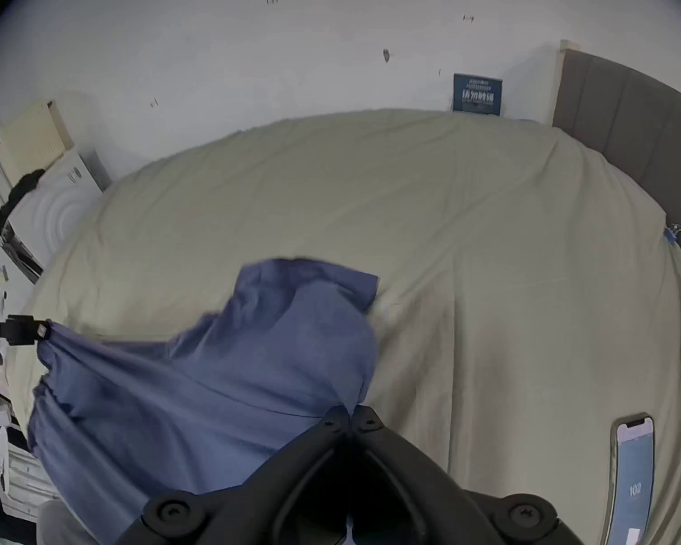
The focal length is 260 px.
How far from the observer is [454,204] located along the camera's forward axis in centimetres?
31.5

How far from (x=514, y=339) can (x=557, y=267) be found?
0.12 m

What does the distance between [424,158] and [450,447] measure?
435 millimetres

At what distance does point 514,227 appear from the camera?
27.1cm

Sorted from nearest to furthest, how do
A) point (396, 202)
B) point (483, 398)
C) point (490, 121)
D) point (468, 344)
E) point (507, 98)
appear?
point (483, 398) → point (468, 344) → point (396, 202) → point (490, 121) → point (507, 98)

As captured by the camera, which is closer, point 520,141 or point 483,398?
point 483,398

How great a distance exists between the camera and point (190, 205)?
46.5cm

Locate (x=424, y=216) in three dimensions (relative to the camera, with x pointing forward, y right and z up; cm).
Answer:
(30.9, 10.5, 7.3)

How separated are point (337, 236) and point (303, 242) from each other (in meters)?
0.04

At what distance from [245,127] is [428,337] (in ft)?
3.46

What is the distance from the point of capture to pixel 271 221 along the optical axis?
35.8cm

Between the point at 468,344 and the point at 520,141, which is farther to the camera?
the point at 520,141

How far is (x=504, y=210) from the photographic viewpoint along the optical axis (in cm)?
29.2

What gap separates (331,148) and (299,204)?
0.700ft

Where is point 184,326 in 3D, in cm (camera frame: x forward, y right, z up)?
(26.3, -18.6, -5.9)

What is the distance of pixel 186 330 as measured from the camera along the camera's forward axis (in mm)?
259

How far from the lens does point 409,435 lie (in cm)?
16.4

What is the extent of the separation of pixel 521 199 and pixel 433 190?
0.434ft

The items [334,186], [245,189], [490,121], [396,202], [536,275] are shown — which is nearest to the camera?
[536,275]

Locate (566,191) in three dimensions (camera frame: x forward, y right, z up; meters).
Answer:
(0.300, 0.368, 0.148)

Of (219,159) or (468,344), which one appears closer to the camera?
(468,344)

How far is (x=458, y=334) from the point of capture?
0.21 metres

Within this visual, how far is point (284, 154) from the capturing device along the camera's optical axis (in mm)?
535
